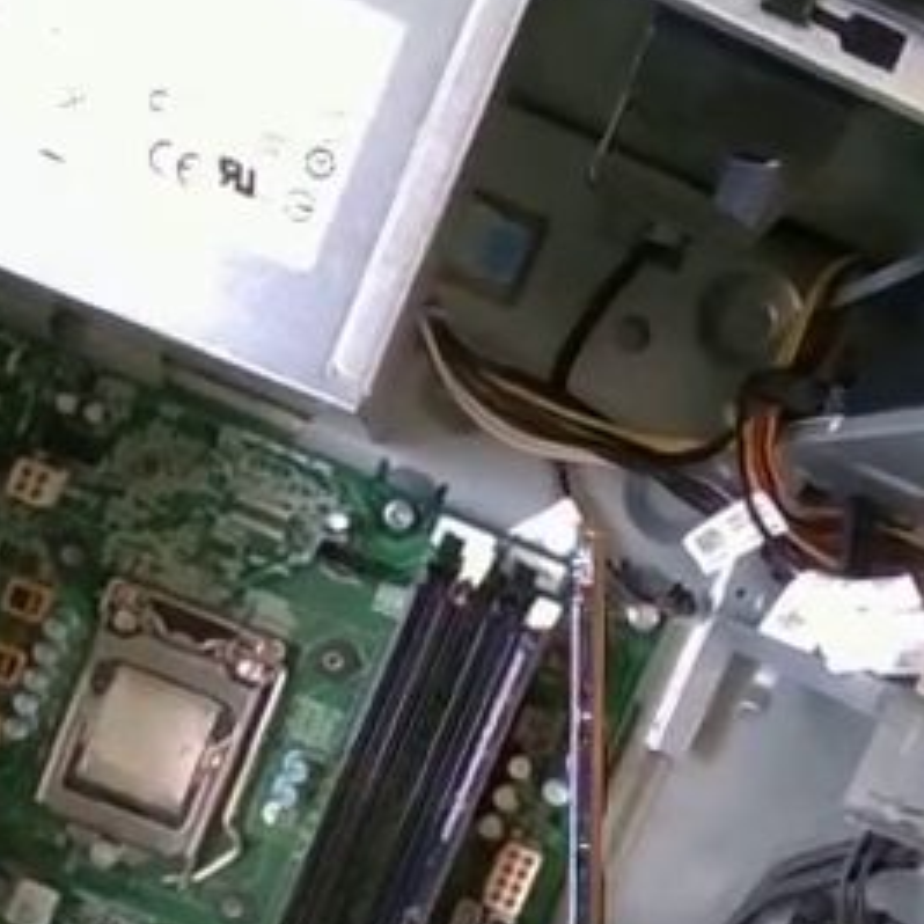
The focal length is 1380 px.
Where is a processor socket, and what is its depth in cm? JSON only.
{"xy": [178, 689], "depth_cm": 36.9}
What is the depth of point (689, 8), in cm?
21.6
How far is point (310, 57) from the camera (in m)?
0.221
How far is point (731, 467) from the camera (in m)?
0.374
